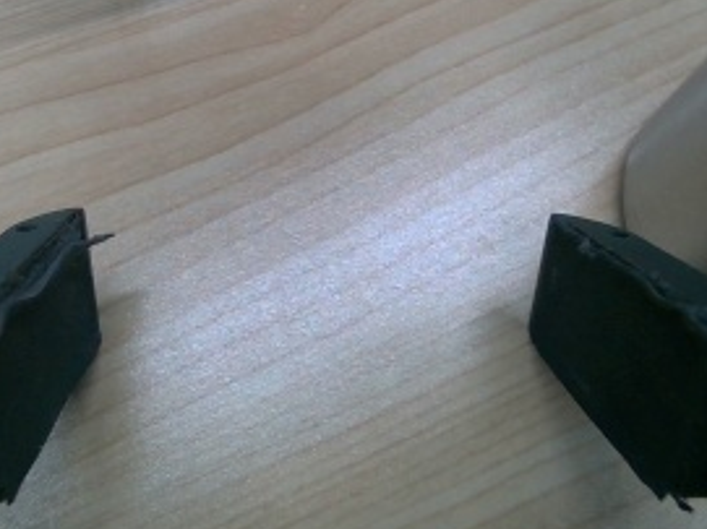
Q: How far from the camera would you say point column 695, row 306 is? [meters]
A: The depth is 0.069 metres.
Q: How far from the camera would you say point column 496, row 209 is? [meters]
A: The depth is 0.120 metres.
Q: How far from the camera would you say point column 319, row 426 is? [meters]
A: The depth is 0.097 metres.
